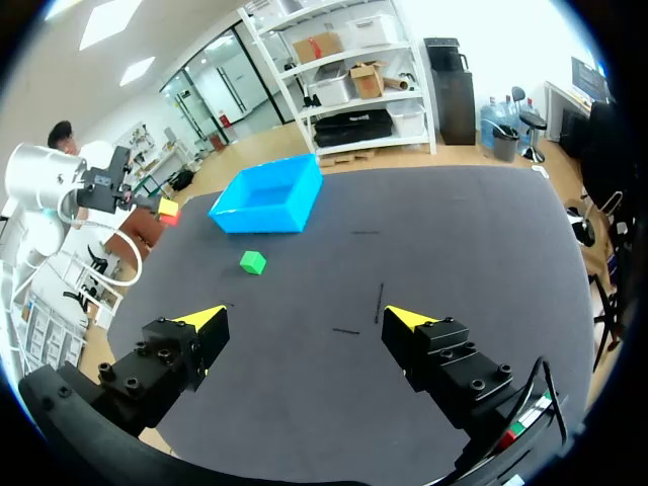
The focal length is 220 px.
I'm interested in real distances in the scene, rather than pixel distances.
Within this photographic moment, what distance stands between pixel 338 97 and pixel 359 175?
4.398ft

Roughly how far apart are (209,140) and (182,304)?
4.511m

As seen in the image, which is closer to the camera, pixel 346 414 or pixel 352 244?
pixel 346 414

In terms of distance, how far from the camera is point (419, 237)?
299mm

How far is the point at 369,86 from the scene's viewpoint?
4.085 ft

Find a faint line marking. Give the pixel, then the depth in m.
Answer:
[380, 302], 0.262 m

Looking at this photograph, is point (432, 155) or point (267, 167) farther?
point (432, 155)

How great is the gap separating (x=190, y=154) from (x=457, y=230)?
15.771ft

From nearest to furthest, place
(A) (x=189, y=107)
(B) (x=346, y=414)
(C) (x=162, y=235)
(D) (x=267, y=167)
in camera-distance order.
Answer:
(B) (x=346, y=414) < (D) (x=267, y=167) < (C) (x=162, y=235) < (A) (x=189, y=107)

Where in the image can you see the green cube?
[253, 261]

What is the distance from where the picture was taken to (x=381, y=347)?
22.2 cm

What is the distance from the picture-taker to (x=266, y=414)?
20.5cm

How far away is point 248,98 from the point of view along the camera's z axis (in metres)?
3.216

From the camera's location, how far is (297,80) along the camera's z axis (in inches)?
101.57

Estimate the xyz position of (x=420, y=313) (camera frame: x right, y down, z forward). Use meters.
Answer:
(0.133, 0.095, 0.229)

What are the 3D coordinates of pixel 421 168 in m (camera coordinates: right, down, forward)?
(0.229, -0.143, 0.395)

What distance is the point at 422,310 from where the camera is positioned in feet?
0.756

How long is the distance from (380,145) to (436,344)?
186.2 centimetres

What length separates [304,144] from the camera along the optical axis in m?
2.413
